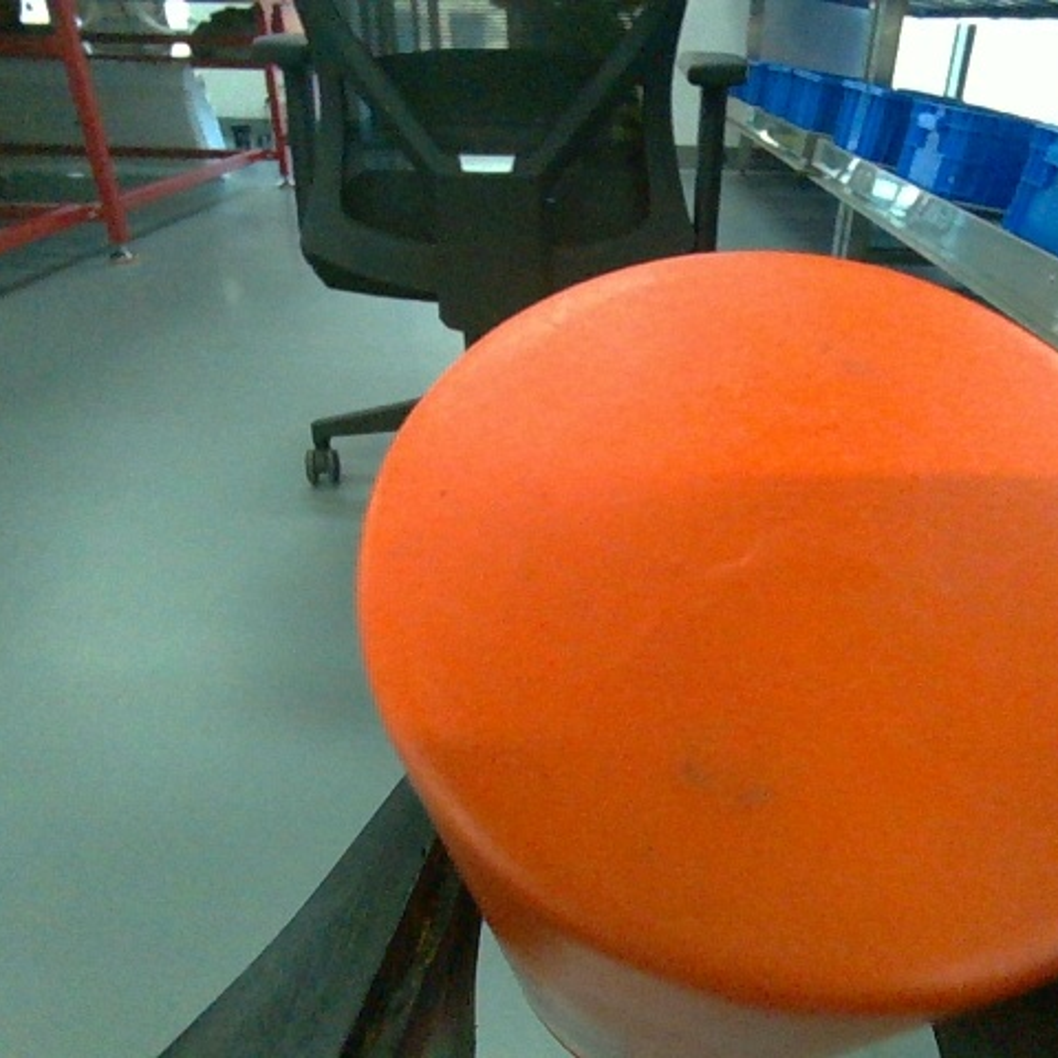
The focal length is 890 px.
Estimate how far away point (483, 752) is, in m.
0.06
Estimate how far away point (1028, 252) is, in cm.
126.6
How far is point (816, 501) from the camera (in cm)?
7.2
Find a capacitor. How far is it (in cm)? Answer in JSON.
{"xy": [796, 620], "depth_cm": 6.8}
